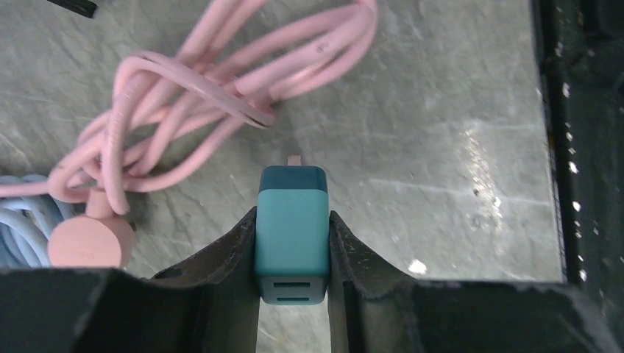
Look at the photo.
Looking at this photo, what's the depth of pixel (x=575, y=44)? Report lengths in mm. Answer in a sentence.
That's 140 mm.
What distance is pixel (x=448, y=271) from the camera at? Report lengths in mm. Tell me briefly.
178 mm.
I'd like the distance from the camera to pixel (x=293, y=299). Report lengths in mm. Tell me briefly.
119 mm, roughly.
Which is at less depth: pixel (x=212, y=143) or pixel (x=174, y=188)? Tell me briefly.
Closer: pixel (x=212, y=143)
How far does pixel (x=392, y=209) lie from the point of view of this shot? Report lengths in mm. Answer in a sentence.
I'd say 172 mm.
How far does the camera sit from pixel (x=434, y=67)? Report lengths in mm. Answer in a sentence.
It's about 151 mm away.
